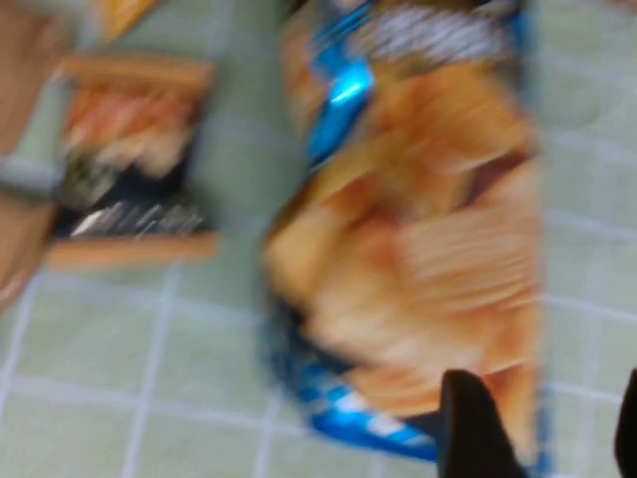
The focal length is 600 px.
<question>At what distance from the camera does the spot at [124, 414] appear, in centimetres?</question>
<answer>around 22.6cm</answer>
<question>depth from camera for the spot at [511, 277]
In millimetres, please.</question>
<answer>around 202mm</answer>
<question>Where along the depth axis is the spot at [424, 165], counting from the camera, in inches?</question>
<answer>around 8.1in</answer>
